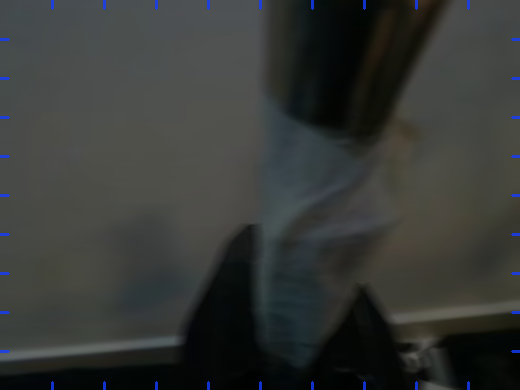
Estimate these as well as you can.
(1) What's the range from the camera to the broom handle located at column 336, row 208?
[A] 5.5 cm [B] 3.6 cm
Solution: A
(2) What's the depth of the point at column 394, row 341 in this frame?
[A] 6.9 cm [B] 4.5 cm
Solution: A
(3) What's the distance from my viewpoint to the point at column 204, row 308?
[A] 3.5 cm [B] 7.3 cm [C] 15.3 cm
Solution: B
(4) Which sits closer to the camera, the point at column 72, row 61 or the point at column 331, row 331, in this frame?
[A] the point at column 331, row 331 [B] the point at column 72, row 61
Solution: A
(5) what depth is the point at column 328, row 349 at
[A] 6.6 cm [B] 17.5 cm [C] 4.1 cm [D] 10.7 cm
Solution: A
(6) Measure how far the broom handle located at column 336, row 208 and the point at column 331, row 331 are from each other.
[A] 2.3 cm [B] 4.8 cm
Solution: A
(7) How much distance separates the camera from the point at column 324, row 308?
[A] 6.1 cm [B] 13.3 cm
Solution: A
